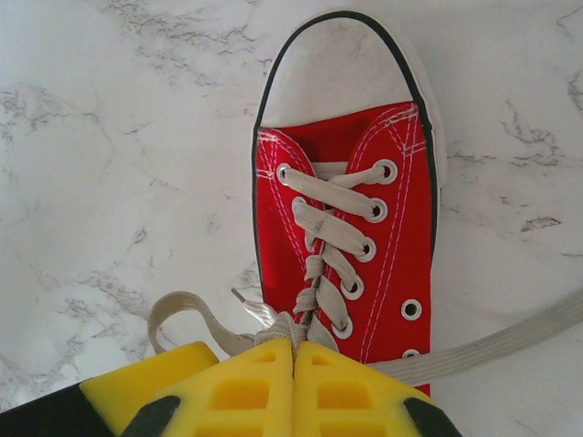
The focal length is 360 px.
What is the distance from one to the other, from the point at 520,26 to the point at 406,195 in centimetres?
9.7

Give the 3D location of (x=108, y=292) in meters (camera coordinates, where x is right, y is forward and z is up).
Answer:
(-0.127, 0.250, -0.052)

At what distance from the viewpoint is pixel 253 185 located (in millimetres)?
175

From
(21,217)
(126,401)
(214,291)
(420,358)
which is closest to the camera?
(126,401)

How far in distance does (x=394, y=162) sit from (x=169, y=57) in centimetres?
17.2

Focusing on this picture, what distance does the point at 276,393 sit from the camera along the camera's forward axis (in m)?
0.066

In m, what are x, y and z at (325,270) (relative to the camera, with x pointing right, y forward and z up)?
(0.013, 0.142, -0.020)

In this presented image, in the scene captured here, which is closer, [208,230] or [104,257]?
[208,230]

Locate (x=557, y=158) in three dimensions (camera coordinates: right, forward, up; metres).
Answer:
(0.114, 0.153, 0.026)

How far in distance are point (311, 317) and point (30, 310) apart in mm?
259

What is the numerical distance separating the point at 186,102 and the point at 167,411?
20.3cm

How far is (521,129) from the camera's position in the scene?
158 mm

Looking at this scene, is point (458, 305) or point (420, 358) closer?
point (420, 358)

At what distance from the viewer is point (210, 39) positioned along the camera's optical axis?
221 mm

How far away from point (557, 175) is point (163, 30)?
0.779ft

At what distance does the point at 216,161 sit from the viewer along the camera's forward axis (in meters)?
0.218

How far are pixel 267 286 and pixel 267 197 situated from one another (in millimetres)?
41

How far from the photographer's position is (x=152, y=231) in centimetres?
23.6

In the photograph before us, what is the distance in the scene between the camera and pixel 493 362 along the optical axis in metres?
0.160

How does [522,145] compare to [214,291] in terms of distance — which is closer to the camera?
[522,145]

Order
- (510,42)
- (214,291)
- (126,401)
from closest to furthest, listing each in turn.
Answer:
(126,401) → (510,42) → (214,291)

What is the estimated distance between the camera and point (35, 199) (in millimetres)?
282

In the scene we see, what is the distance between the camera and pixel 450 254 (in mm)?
168
